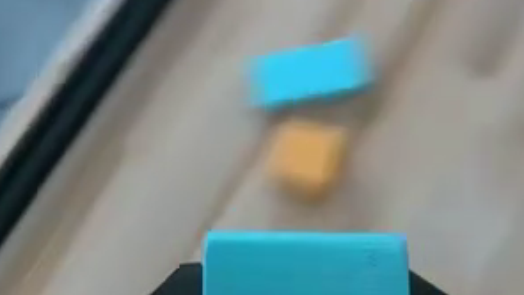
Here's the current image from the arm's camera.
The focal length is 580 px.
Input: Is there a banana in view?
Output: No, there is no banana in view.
Input: Sanity check: how long is the teal block near (x=309, y=71) really? Use a full sentence.
Output: The length of the teal block near (x=309, y=71) is about 0.066 m.
Input: Tell me if the teal block near (x=309, y=71) would slide into a 0.06 m opening without touching the sides. (yes/no)
Output: yes
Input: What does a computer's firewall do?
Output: A firewall monitors network traffic and blocks connections that its rules don't allow.
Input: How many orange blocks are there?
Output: There is one orange block.
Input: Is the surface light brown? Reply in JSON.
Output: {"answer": "yes"}
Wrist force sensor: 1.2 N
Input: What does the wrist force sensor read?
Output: 1.2 N
